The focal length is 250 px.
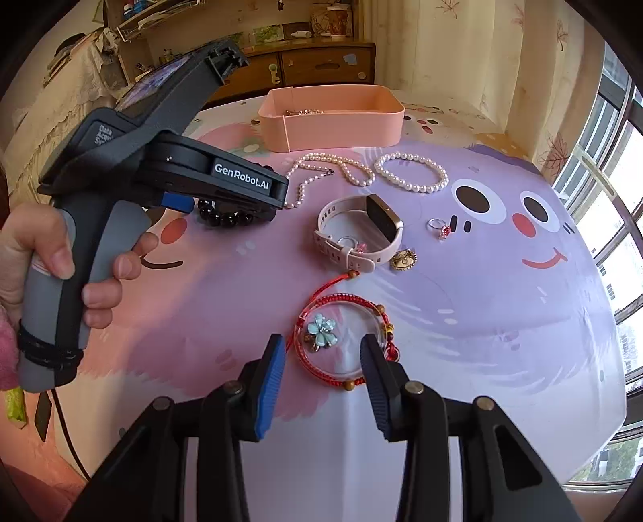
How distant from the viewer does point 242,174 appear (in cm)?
11.3

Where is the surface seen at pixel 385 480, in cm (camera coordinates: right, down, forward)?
(3.7, 12.1, 10.5)

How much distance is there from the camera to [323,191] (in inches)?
8.70

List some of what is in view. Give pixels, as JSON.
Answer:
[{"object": "red cord bracelet", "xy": [346, 341]}]

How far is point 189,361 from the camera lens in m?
0.149

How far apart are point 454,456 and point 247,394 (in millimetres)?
136

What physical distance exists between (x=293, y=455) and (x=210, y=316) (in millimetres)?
111

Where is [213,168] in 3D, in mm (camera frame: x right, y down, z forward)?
(-52, -51, 100)

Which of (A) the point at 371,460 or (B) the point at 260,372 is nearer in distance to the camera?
(B) the point at 260,372

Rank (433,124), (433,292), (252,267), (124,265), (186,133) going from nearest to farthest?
1. (124,265)
2. (433,292)
3. (252,267)
4. (433,124)
5. (186,133)

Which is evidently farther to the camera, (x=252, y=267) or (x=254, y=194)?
(x=252, y=267)

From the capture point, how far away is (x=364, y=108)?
1.029 ft

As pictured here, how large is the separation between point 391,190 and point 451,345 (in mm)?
149

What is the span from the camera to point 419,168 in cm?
23.5

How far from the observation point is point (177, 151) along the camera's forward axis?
0.082 meters

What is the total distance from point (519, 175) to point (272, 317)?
0.353 m

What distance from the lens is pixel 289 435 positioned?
0.406 ft

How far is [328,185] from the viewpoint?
225 millimetres
